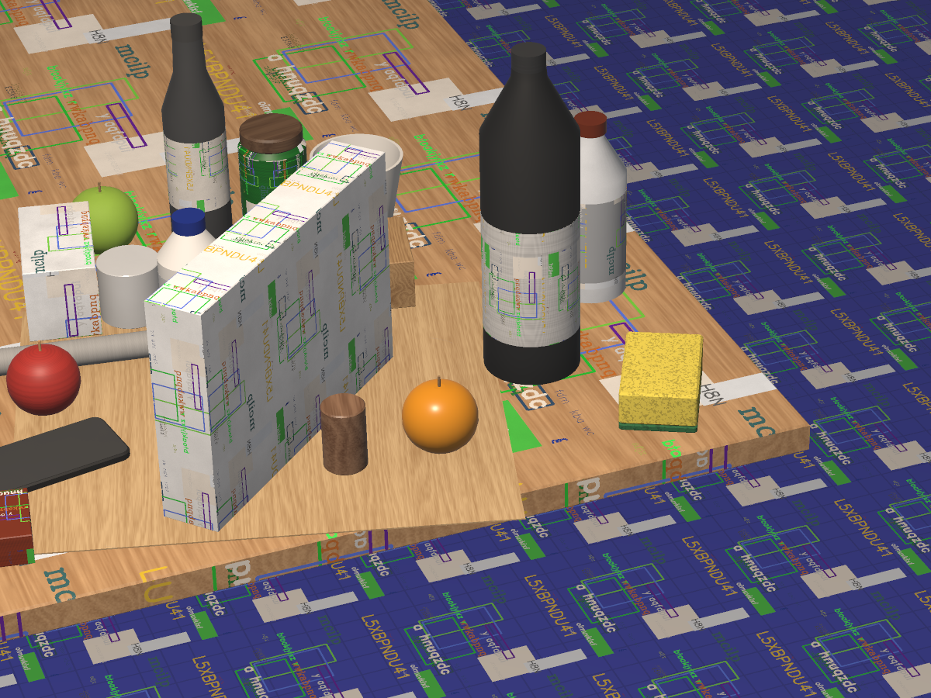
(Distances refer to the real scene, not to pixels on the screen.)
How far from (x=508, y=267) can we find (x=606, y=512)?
1492 mm

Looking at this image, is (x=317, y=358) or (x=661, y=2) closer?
(x=317, y=358)

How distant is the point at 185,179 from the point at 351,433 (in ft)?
1.440

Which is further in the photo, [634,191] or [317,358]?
[634,191]

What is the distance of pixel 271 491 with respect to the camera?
2462mm

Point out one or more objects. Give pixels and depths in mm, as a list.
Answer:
- bottle [530,227]: 2512 mm

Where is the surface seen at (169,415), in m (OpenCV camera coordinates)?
(-0.242, 0.054, 2.371)

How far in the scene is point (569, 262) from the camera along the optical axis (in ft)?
8.361

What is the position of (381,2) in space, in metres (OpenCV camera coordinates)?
(-0.096, -0.394, 3.300)

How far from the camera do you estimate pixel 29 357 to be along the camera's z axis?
2542 millimetres

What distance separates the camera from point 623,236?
8.869ft

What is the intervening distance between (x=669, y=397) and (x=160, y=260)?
1.570 feet

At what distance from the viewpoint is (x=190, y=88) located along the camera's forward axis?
2745 mm

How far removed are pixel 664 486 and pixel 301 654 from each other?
24.10 inches

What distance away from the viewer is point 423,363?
263.2cm

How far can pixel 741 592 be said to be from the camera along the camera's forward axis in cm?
382.9

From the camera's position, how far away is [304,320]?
2.465 meters

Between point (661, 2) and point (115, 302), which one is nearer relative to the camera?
point (115, 302)
